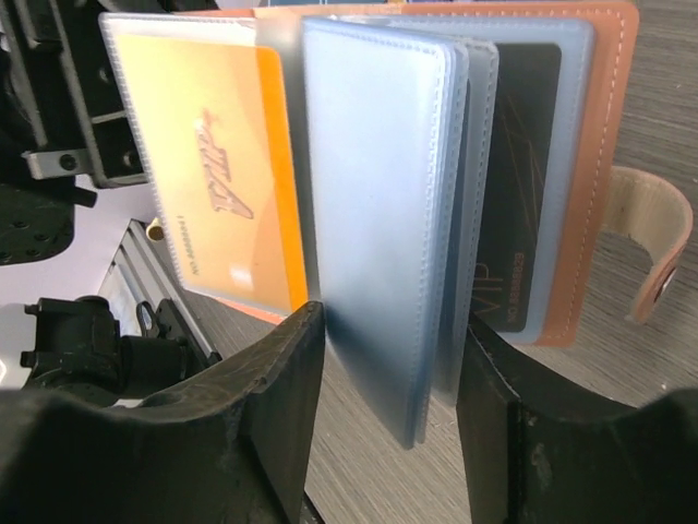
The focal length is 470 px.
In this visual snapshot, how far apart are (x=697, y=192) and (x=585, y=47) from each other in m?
0.167

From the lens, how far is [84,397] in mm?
417

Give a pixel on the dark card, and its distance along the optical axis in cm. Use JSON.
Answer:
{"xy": [525, 164], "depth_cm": 11.3}

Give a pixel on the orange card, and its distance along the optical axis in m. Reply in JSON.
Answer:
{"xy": [214, 175], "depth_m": 0.149}

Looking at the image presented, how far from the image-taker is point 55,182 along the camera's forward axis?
0.876ft

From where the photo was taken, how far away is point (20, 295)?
70.1 centimetres

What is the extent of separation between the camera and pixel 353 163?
0.110 m

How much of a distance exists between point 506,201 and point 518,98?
25 mm

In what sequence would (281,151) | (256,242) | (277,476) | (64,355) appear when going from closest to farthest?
(277,476) → (281,151) → (256,242) → (64,355)

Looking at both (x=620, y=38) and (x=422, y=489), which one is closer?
(x=620, y=38)

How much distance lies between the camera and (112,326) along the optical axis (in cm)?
45.8

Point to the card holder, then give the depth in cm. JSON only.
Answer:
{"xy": [612, 109], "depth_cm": 10.5}

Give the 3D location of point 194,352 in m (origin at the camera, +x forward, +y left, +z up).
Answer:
(0.507, 0.159, -0.094)

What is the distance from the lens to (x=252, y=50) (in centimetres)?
12.3

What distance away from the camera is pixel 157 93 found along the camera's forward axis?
143mm

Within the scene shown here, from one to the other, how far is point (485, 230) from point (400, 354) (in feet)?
0.130

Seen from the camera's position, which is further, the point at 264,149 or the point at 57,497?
the point at 264,149

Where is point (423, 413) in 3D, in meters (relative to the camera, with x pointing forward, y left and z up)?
(0.120, -0.019, -0.039)

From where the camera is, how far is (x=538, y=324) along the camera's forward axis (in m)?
0.132

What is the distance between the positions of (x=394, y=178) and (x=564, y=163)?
0.044 m
